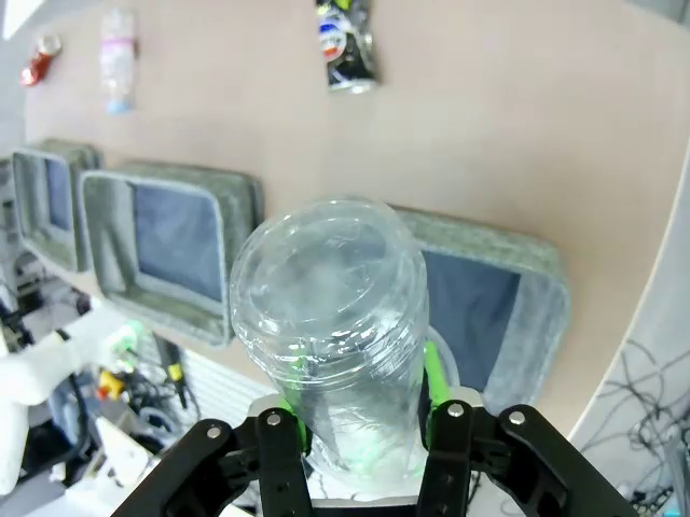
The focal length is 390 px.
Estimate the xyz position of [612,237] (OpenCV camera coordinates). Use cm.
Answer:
(26.4, -3.0, 32.2)

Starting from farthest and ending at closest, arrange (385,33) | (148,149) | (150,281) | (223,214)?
(150,281)
(148,149)
(223,214)
(385,33)

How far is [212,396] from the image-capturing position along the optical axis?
761 mm

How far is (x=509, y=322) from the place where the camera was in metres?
0.363

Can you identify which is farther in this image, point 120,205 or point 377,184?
point 120,205

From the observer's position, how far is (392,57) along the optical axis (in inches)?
14.14

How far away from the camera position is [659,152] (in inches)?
11.22

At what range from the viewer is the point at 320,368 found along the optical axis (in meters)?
0.091

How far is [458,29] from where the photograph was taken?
0.330 meters

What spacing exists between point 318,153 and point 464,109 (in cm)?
15.9

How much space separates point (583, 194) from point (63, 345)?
1.156 metres

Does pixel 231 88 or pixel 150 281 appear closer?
pixel 231 88

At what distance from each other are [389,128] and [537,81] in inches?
6.18

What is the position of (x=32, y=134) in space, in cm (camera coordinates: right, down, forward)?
(-64.9, -28.1, 61.0)

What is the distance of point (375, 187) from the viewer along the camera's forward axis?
0.397 metres

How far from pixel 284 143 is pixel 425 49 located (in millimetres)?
184

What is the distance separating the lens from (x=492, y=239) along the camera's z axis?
35.6cm

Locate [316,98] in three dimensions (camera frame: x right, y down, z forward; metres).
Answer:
(-0.028, -0.182, 0.397)

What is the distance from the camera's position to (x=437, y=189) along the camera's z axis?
37.6cm

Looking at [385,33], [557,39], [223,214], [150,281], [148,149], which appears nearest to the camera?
[557,39]

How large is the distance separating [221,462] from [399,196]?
33.4cm

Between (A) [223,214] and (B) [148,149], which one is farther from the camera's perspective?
(B) [148,149]

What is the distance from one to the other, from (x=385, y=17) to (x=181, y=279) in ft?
1.359
